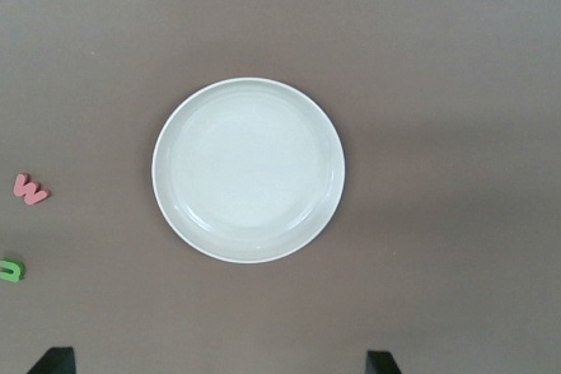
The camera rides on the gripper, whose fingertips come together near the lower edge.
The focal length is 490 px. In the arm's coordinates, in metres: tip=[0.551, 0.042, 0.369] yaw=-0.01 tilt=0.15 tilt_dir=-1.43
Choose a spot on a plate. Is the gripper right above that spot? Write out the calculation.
Plate: at (247, 155)
Spot straight below the gripper: (235, 148)
Offset right in the image ≈ 0.012 m
Offset up in the image ≈ -0.009 m
Image right, in the arm's axes = (cos(yaw), sin(yaw)) = (cos(-0.01), sin(-0.01)) = (1.000, -0.010)
Image up, in the arm's axes = (-sin(yaw), cos(yaw)) = (0.010, 1.000)
Move = offset right × image right + offset up × image up = 0.012 × (1.000, -0.010) + (-0.009) × (0.010, 1.000) = (0.012, -0.009) m
Target = tip + move = (0.551, 0.042) + (0.012, -0.009) = (0.563, 0.033) m
Length of the move = √(0.012² + (-0.009)²) = 0.015 m
Lined up (within 0.02 m)? 0.015 < 0.02, so yes
